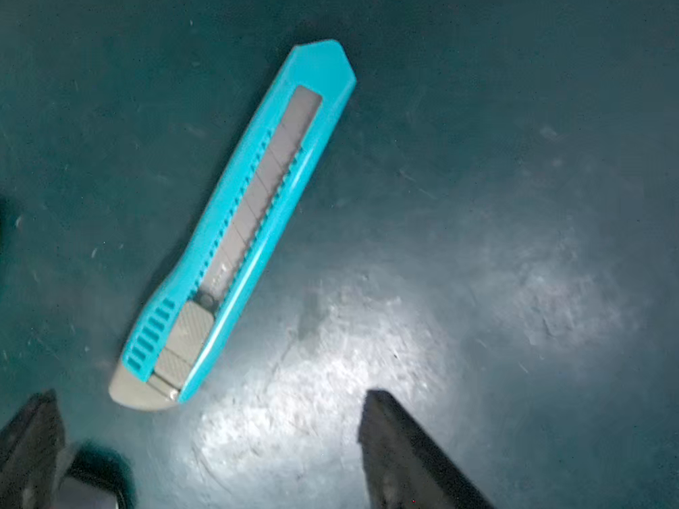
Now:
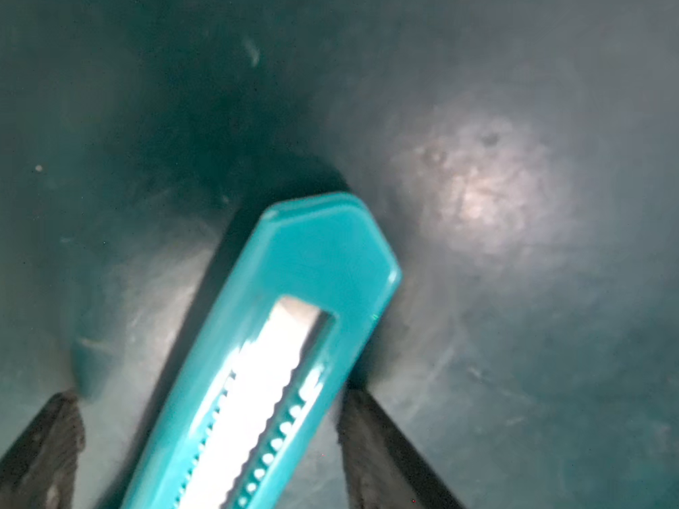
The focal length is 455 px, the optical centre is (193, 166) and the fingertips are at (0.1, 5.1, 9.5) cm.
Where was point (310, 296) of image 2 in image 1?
[312, 85]
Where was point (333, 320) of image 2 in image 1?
[323, 101]
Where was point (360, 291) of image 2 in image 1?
[336, 86]
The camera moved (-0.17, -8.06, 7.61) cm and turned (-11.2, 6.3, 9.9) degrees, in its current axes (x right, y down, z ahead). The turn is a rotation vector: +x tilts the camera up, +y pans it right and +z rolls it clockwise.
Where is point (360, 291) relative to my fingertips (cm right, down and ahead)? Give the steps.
In image 1: (336, 86)
Lens distortion: small
Corrected for the turn = (336, 86) rotated by (11.2, -6.3, -9.9) degrees = (266, -27)
Parallax in y = -27 - 291 = -318 px
Pixels from centre = -27 - 166 = -193 px
Depth = (focal length × move down - pixels from centre × move ahead) / parallax = (455 × (-8.06) - (-193) × 7.61) / (-318) = (-3667.3 - (-1468.73)) / (-318) = -2198.57 / (-318) = 6.9 cm
Right of the camera = (x - centre x) × depth / focal length = (360 - 193) × 6.9 / 455 = 2.5 cm
Down from the camera = (y - centre y) × depth / focal length = (291 - 166) × 6.9 / 455 = 1.9 cm
Offset = (right, down, depth) - fingertips = (2.5, 1.9, 6.9) - (0.1, 5.1, 9.5) = (2.4, -3.2, -2.6) cm
Is that point where the fingertips would close? no
